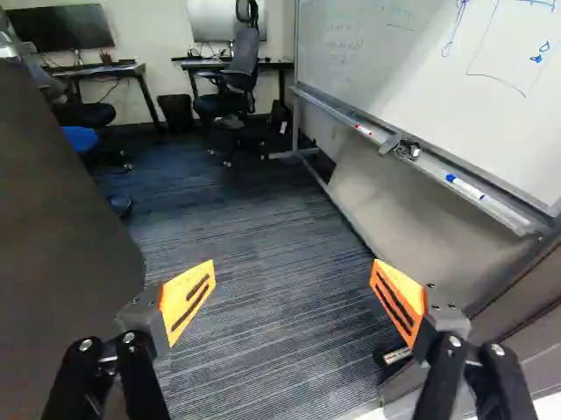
Please report how much more distance separates the camera from the spot at (158, 154) than from the spot at (472, 116).
about 164.9 cm
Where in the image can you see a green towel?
The camera can't see the green towel from here.
